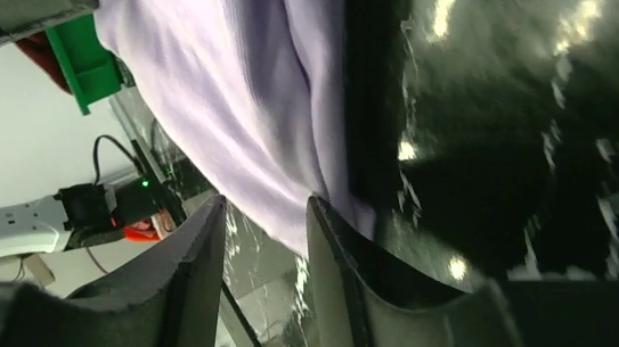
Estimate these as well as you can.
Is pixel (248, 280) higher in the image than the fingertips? no
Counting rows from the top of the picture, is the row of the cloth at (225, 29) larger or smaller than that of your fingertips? smaller
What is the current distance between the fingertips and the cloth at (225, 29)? 5.9 cm
